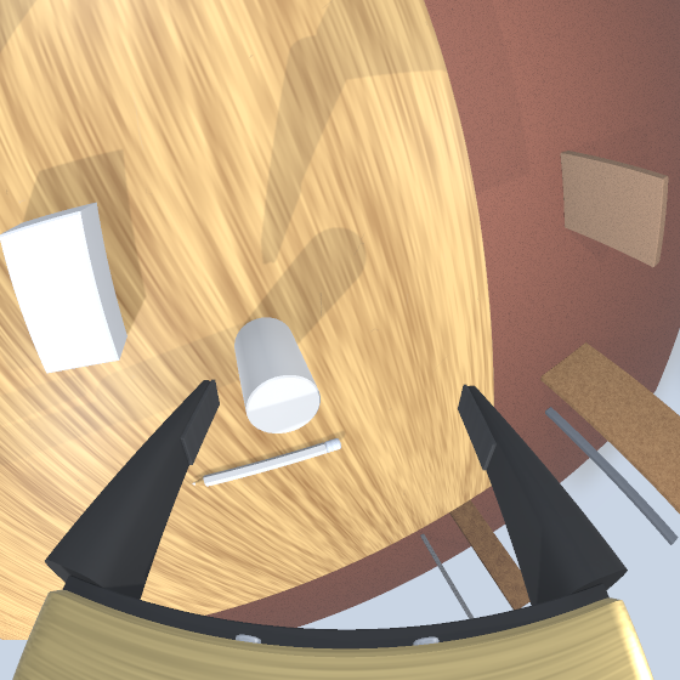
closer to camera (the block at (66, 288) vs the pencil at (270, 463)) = The block.
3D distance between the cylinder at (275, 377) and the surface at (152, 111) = 135mm.
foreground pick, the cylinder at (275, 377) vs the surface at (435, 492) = The cylinder at (275, 377).
